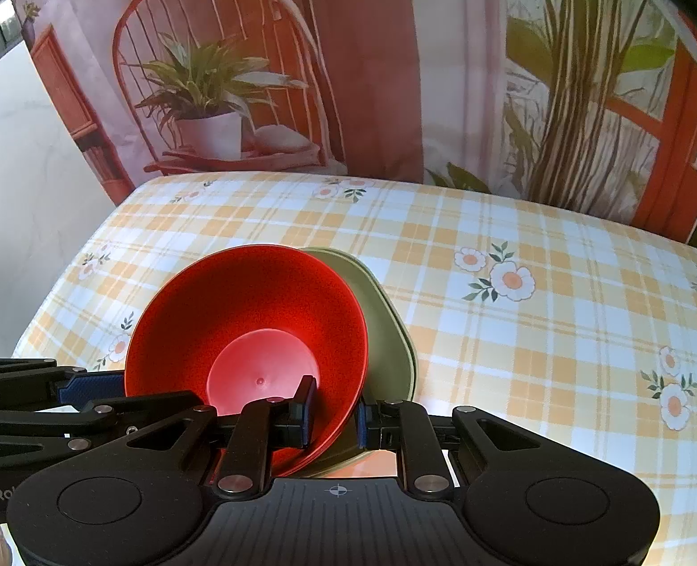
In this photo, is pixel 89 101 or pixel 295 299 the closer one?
pixel 295 299

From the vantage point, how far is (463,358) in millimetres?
206

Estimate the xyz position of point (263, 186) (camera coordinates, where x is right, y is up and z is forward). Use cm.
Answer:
(-9.9, 11.6, 37.8)

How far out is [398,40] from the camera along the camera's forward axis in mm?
282

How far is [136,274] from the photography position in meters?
0.315

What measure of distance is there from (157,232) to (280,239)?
0.583 feet

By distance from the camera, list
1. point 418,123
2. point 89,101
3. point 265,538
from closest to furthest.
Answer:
point 265,538, point 418,123, point 89,101

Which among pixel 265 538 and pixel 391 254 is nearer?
pixel 265 538

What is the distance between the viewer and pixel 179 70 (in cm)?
37.7

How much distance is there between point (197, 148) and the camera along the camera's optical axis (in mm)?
505

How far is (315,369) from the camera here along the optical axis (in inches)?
6.33

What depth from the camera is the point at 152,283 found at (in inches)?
11.80

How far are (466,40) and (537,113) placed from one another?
10.6cm

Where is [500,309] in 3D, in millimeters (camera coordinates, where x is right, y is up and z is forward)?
(111, -18, 225)

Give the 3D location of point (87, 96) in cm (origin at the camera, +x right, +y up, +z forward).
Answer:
(-53.6, 41.1, 45.2)

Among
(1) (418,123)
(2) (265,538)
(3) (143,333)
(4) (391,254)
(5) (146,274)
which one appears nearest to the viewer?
(2) (265,538)

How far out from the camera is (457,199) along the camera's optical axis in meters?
0.317

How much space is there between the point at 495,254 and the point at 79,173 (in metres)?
1.012

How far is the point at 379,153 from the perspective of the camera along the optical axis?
418 mm

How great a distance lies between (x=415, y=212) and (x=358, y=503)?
285 mm

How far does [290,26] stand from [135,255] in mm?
326

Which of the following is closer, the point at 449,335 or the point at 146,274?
the point at 449,335

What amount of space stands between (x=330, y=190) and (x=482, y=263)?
7.09 inches
